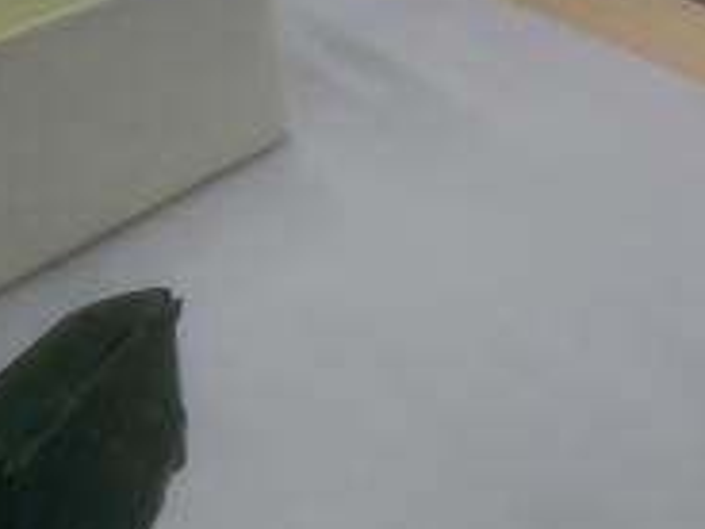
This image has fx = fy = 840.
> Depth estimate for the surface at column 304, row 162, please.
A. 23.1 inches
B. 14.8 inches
B
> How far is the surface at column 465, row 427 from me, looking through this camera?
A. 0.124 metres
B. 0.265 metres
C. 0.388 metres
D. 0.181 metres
B
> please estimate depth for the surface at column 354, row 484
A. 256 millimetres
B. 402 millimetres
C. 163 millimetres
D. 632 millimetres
A
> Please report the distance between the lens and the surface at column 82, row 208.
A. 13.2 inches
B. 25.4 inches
A
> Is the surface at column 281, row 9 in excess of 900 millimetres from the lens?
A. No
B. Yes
A
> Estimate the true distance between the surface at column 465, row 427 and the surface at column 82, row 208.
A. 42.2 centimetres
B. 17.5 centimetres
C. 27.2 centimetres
B
